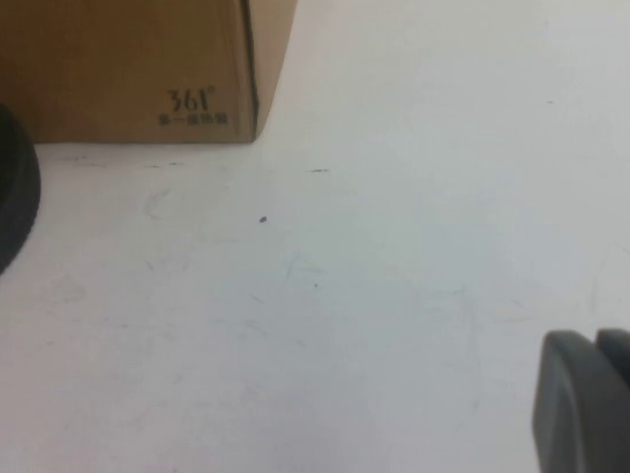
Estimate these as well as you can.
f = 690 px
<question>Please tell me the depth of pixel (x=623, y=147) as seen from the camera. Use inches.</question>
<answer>~14.6 in</answer>
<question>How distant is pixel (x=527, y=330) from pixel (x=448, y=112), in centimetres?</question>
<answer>~16.5 cm</answer>
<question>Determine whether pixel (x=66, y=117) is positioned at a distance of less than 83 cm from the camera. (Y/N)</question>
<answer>Y</answer>
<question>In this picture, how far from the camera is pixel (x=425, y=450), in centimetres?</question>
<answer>~24.4 cm</answer>
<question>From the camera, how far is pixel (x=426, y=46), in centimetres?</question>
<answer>~46.5 cm</answer>
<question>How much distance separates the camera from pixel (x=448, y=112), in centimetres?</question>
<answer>~40.4 cm</answer>
